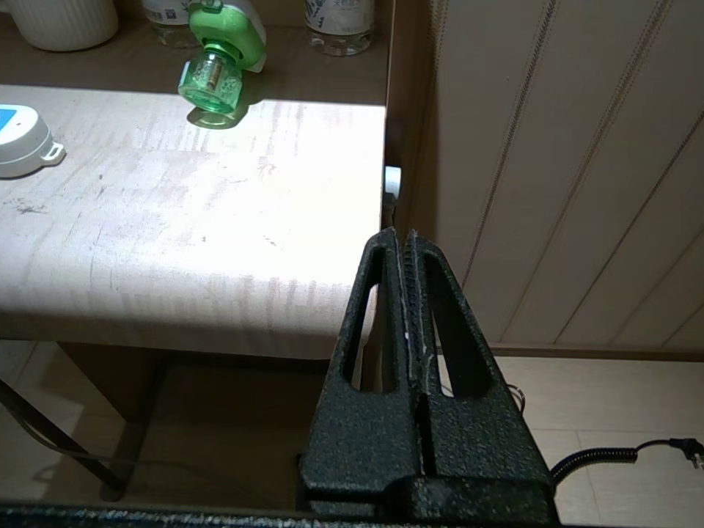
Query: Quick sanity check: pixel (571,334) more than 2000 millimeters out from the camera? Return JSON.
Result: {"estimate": false}
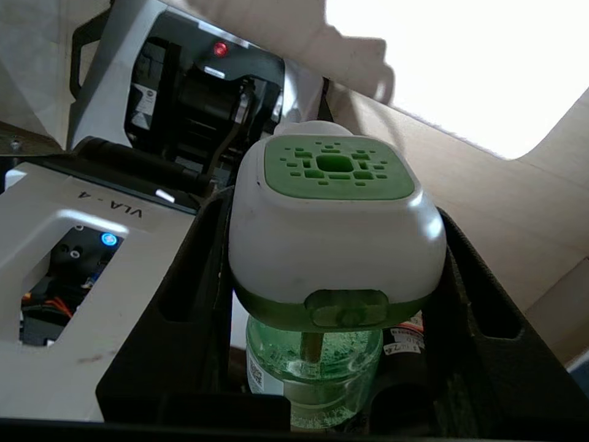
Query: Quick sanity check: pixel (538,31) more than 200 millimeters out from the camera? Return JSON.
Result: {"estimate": true}
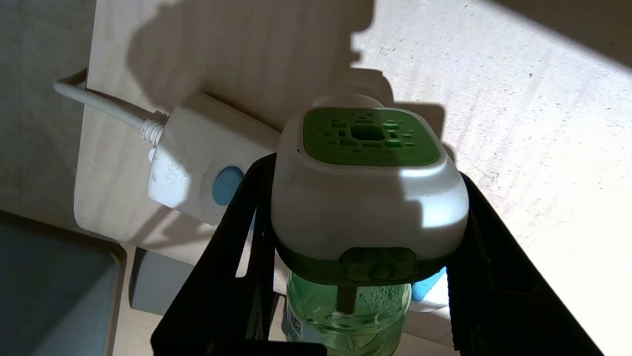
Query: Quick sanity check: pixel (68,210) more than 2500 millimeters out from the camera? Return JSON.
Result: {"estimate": false}
